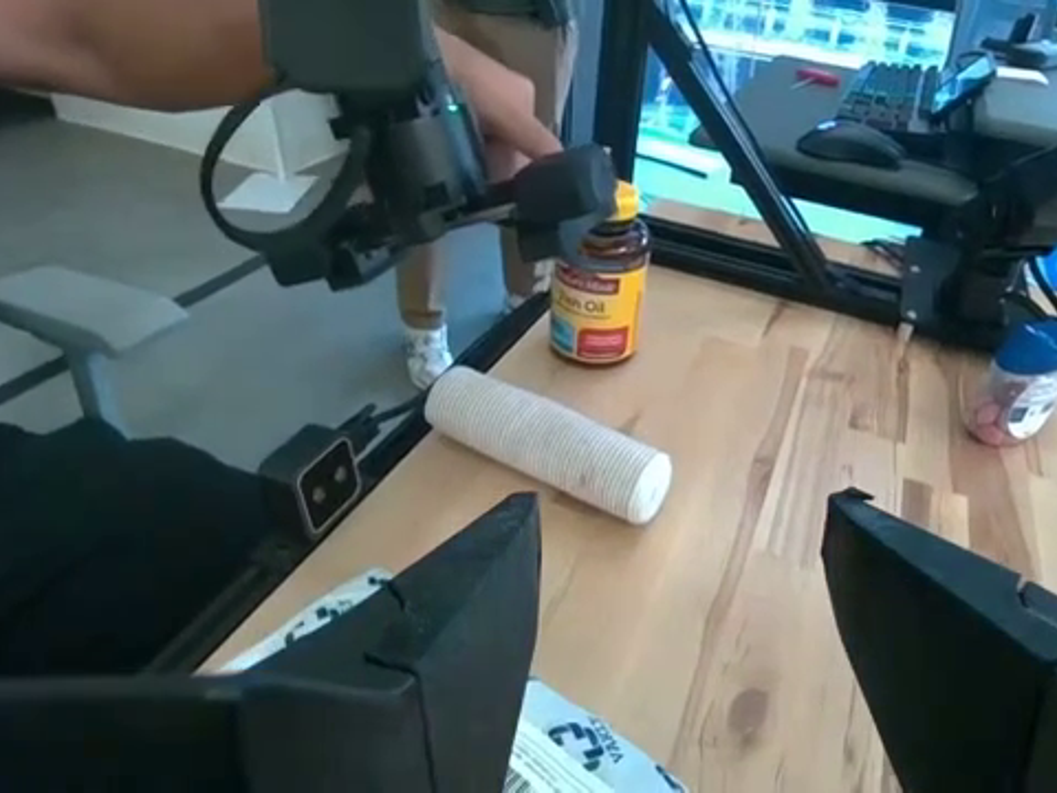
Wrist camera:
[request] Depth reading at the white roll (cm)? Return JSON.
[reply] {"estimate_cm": 44.9}
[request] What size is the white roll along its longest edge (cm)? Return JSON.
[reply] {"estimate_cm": 16.5}
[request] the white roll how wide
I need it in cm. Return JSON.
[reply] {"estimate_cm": 4.6}
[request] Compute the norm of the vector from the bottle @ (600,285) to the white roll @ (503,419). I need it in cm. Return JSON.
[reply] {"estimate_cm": 13.7}
